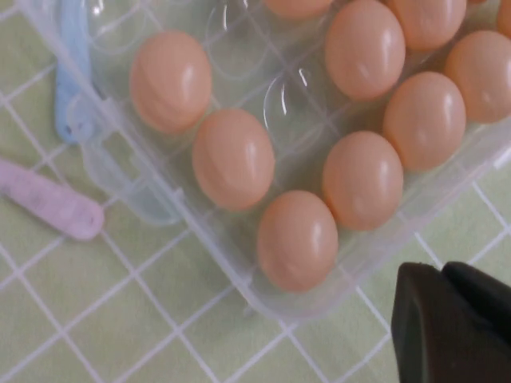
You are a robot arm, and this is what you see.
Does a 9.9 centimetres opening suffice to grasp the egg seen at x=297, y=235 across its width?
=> yes
